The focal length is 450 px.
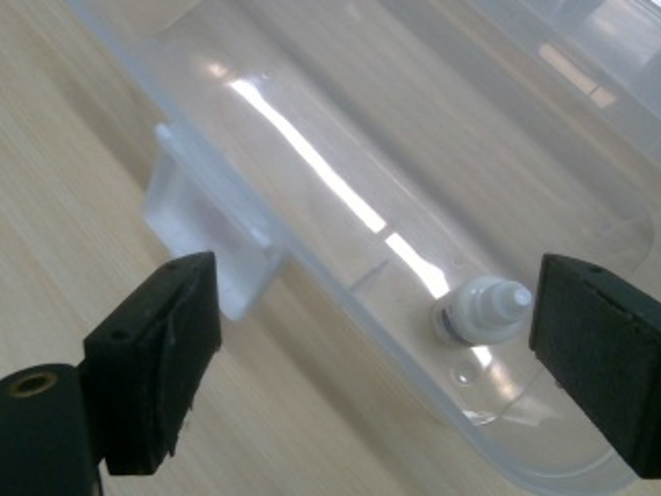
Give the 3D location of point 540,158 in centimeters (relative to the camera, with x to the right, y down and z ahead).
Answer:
(12.8, -5.5, 27.1)

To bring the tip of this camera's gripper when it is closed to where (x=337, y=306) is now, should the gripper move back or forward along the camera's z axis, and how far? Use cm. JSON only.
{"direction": "forward", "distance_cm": 13.5}

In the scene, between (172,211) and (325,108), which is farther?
(325,108)

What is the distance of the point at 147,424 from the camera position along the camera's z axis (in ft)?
0.226

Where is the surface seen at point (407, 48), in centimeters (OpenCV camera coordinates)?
(5.0, -12.9, 28.9)

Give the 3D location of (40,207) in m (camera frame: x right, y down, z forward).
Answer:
(-0.168, -0.023, 0.259)

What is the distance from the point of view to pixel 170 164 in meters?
0.176

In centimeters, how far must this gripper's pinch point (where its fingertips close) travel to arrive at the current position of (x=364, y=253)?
14.3

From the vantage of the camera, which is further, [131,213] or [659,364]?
[131,213]

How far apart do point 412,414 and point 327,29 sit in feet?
0.787

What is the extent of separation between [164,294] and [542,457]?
22.8 cm

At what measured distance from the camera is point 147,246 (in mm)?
254

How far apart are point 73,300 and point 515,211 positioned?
0.255 m

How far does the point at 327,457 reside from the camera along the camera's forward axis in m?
0.228

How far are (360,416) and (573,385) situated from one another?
0.161 meters

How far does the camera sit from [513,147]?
0.273 metres

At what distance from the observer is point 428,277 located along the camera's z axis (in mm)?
252

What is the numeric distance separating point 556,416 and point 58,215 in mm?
297

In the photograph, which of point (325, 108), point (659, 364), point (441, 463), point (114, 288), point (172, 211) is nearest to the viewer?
point (659, 364)

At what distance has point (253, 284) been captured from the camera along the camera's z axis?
176mm

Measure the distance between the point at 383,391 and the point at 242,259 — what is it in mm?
113

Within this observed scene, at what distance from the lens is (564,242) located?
258 millimetres

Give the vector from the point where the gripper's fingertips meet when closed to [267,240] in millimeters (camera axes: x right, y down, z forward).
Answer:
(-31, -9, 41)

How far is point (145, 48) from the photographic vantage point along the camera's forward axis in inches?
11.24

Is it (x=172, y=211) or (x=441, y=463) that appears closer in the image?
(x=172, y=211)

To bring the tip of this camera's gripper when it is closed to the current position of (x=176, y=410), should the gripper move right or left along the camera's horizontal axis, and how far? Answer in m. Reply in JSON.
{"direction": "left", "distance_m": 0.036}

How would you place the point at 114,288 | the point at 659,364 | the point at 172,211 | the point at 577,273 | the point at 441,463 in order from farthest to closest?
the point at 114,288 > the point at 441,463 > the point at 172,211 > the point at 577,273 > the point at 659,364
